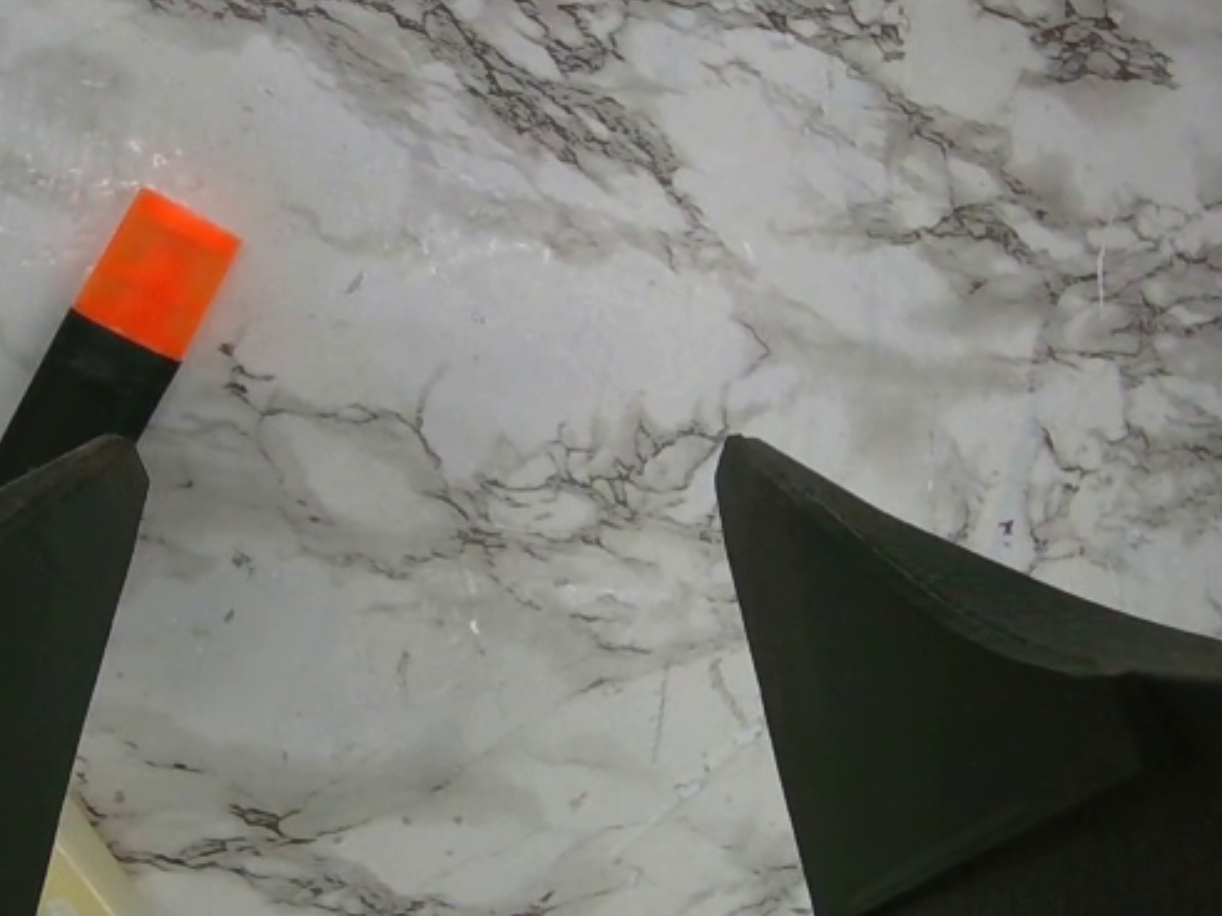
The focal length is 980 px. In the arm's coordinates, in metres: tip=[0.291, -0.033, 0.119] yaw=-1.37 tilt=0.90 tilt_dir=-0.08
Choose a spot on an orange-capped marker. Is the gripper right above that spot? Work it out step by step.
Orange-capped marker: pixel (108, 367)
Spot straight below the gripper: (308, 399)
Offset right in the picture ≈ -0.049 m
Offset up in the picture ≈ 0.010 m
Picture right, in the arm's axes = (cos(yaw), sin(yaw)) = (cos(-1.37), sin(-1.37)) = (0.199, -0.980)
Picture up, in the arm's axes = (-sin(yaw), cos(yaw)) = (0.980, 0.199)
Move = offset right × picture right + offset up × picture up = -0.049 × (0.199, -0.980) + 0.010 × (0.980, 0.199) = (0.000, 0.050) m
Target = tip + move = (0.291, -0.033) + (0.000, 0.050) = (0.291, 0.017) m
Length of the move = √(0.000² + 0.050²) = 0.050 m
Lined up (within 0.02 m)? 0.050 ≥ 0.02, so no
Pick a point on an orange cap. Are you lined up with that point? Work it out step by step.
Orange cap: pixel (153, 285)
Spot straight below the gripper: (308, 399)
Offset right in the picture ≈ -0.039 m
Offset up in the picture ≈ 0.028 m
Picture right, in the arm's axes = (cos(yaw), sin(yaw)) = (cos(-1.37), sin(-1.37)) = (0.199, -0.980)
Picture up, in the arm's axes = (-sin(yaw), cos(yaw)) = (0.980, 0.199)
Move = offset right × picture right + offset up × picture up = -0.039 × (0.199, -0.980) + 0.028 × (0.980, 0.199) = (0.020, 0.044) m
Target = tip + move = (0.291, -0.033) + (0.020, 0.044) = (0.311, 0.011) m
Length of the move = √(0.020² + 0.044²) = 0.048 m
Lined up (within 0.02 m)? 0.048 ≥ 0.02, so no
